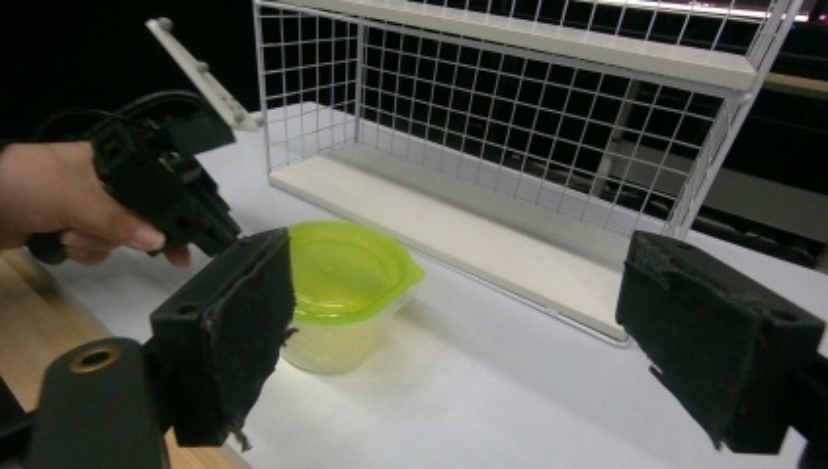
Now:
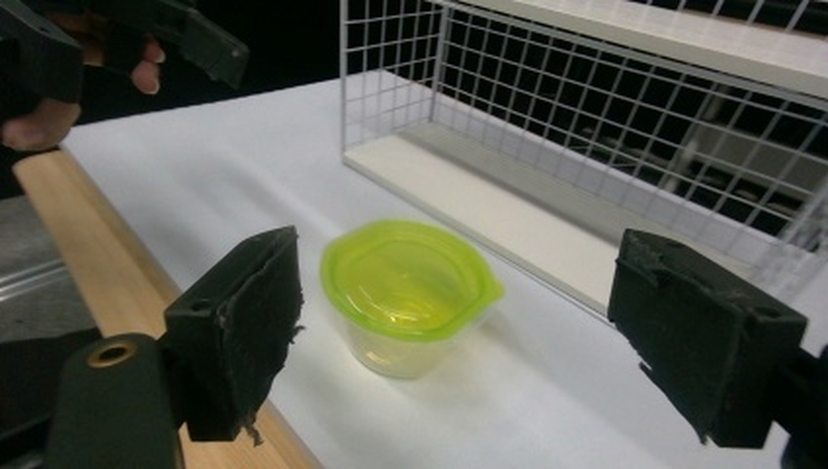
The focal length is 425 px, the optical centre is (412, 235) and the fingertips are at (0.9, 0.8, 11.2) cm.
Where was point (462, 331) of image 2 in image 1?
[387, 315]
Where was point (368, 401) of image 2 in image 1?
[299, 399]
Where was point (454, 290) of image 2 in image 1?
[375, 278]
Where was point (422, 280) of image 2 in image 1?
[345, 272]
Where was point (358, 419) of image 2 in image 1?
[289, 417]
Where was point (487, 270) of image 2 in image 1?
[407, 259]
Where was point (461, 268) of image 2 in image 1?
[383, 259]
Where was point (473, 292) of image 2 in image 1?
[394, 277]
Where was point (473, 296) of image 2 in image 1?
[394, 281]
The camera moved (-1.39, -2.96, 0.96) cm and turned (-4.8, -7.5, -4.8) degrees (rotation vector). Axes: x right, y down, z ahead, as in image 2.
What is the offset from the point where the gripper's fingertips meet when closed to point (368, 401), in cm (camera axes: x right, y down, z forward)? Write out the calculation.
Match in image 1: (299, 399)
Lens distortion: small
Corrected for the turn = (299, 399) rotated by (4.8, 7.5, 4.8) degrees = (348, 348)
Parallax in y = 348 - 401 = -53 px
Pixels from centre = 348 - 235 = 113 px
Depth = (focal length * move down - pixels from centre * move ahead) / parallax = (425 * (-2.96) - 113 * 0.96) / (-53) = (-1258 - 108.48) / (-53) = -1366.48 / (-53) = 25.8 cm
Right of the camera = (x - centre x) * depth / focal length = (368 - 412) * 25.8 / 425 = -2.7 cm
Down from the camera = (y - centre y) * depth / focal length = (401 - 235) * 25.8 / 425 = 10.1 cm
From the fingertips = (right, down, depth) - fingertips = (-2.7, 10.1, 25.8) - (0.9, 0.8, 11.2) = (-3.6, 9.3, 14.6) cm
Between the fingers? no
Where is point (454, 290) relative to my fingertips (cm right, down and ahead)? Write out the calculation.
Match in image 1: (375, 278)
Lens distortion: small
Corrected for the turn = (375, 278) rotated by (4.8, 7.5, 4.8) degrees = (429, 241)
Parallax in y = 241 - 290 = -49 px
Pixels from centre = 241 - 235 = 6 px
Depth = (focal length * move down - pixels from centre * move ahead) / parallax = (425 * (-2.96) - 6 * 0.96) / (-49) = (-1258 - 5.76) / (-49) = -1263.76 / (-49) = 25.8 cm
Right of the camera = (x - centre x) * depth / focal length = (454 - 412) * 25.8 / 425 = 2.5 cm
Down from the camera = (y - centre y) * depth / focal length = (290 - 235) * 25.8 / 425 = 3.3 cm
From the fingertips = (right, down, depth) - fingertips = (2.5, 3.3, 25.8) - (0.9, 0.8, 11.2) = (1.6, 2.5, 14.6) cm
Between the fingers? no
